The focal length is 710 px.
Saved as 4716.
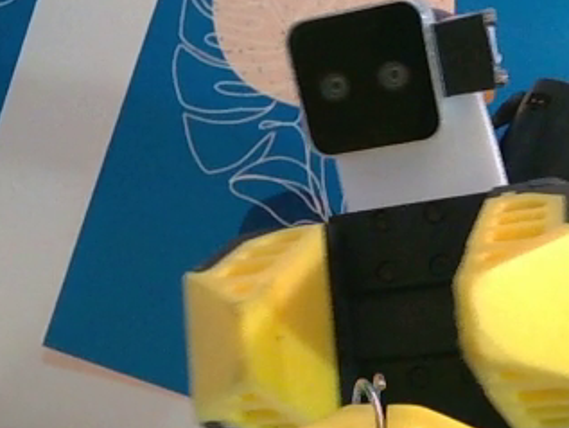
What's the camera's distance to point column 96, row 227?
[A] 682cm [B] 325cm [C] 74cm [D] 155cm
C
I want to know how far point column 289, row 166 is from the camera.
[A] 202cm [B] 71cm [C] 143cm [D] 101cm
B
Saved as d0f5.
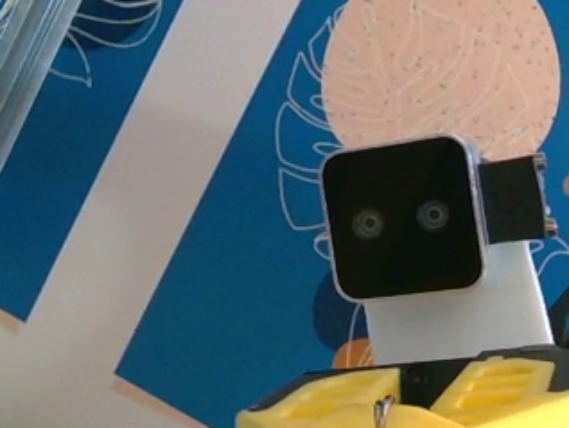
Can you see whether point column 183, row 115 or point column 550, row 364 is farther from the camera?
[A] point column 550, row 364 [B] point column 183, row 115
B
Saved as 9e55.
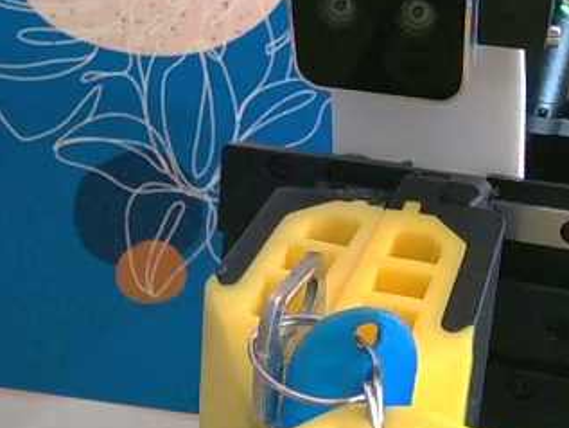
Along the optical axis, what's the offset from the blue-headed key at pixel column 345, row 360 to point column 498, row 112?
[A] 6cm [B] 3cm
A
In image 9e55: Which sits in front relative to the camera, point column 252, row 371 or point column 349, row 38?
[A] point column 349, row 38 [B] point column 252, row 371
B
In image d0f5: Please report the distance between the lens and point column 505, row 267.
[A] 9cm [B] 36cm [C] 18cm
C
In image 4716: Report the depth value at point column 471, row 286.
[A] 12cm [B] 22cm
A
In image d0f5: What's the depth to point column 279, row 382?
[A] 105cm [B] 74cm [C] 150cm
B
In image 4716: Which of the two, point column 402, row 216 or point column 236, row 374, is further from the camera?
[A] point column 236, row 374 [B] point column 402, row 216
B
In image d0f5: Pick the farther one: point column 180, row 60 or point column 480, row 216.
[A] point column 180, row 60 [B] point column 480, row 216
A
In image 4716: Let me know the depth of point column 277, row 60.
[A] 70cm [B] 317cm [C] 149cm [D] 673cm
A
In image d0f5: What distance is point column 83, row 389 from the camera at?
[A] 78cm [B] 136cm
A
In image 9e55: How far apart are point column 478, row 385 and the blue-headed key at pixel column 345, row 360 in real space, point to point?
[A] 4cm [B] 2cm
A
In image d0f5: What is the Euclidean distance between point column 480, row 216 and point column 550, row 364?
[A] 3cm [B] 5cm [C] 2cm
B
